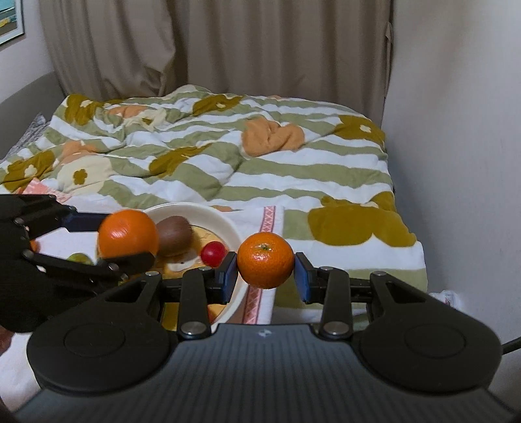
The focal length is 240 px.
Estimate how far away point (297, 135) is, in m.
0.82
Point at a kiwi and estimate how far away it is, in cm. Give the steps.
Pixel: (174, 236)
Endpoints: (174, 215), (175, 255)
Size in pixels = sqrt((175 - 174)^2 + (255 - 215)^2) = 40 px
True size ≈ 4.9 cm
Distance from the camera = focal length * true size / size in pixels = 240 * 4.9 / 40 = 29.4 cm
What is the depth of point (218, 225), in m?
0.31
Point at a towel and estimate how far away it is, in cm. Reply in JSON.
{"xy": [260, 225], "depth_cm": 34.3}
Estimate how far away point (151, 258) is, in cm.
17.7
